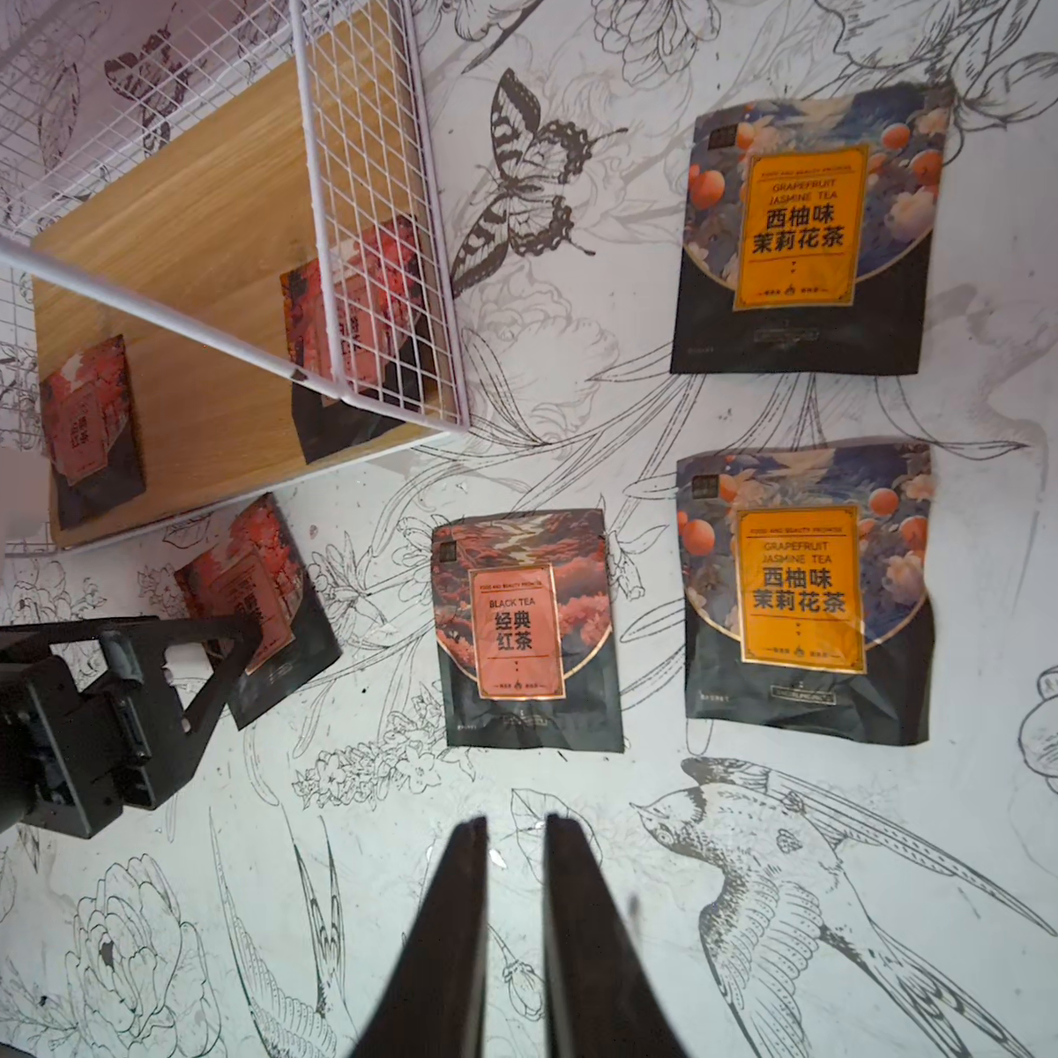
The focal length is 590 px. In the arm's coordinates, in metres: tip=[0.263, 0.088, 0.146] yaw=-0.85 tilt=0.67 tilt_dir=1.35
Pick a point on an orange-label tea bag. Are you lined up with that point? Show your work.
Orange-label tea bag: pixel (794, 548)
Going straight down, the gripper lands at: (675, 689)
Error right in the picture: about 0.041 m
Error up in the picture: about 0.048 m
Picture right, in the arm's axes = (cos(yaw), sin(yaw)) = (cos(-0.85), sin(-0.85)) = (0.660, -0.751)
Picture up, in the arm's axes = (-sin(yaw), cos(yaw)) = (0.751, 0.660)
Move = error right * picture right + error up * picture up = 0.041 * (0.660, -0.751) + 0.048 * (0.751, 0.660) = (0.063, 0.001) m
Target = tip + move = (0.263, 0.088) + (0.063, 0.001) = (0.326, 0.089) m
Length of the move = sqrt(0.063^2 + 0.001^2) = 0.063 m
Lined up (within 0.02 m)? 0.063 >= 0.02, so no
